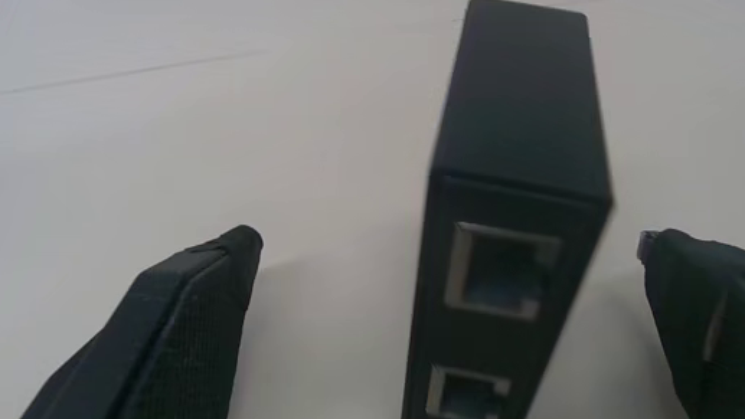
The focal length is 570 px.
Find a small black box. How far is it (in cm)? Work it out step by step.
Position in the image: (515, 228)
Endpoints: (424, 210), (598, 241)
Span in pixels = sqrt((598 - 424)^2 + (241 - 210)^2) = 177 px
Physical span ≈ 2.0 cm
Distance from the camera = focal length * physical span / span in pixels = 570 * 2.0 / 177 = 6.4 cm
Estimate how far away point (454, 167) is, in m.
0.063
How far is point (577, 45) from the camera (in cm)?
9.1
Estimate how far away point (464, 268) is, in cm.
7.0
